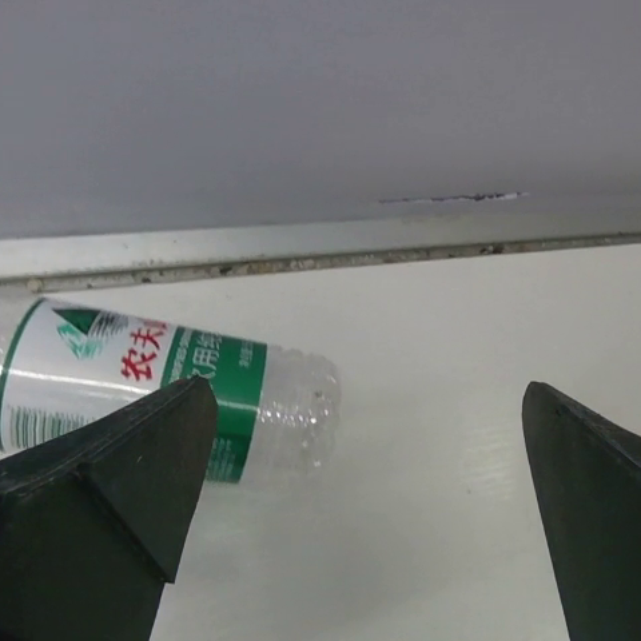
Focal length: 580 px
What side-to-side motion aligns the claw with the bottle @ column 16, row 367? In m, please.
Roughly 0.130 m to the left.
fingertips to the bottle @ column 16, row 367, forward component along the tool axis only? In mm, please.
Looks like 38 mm.
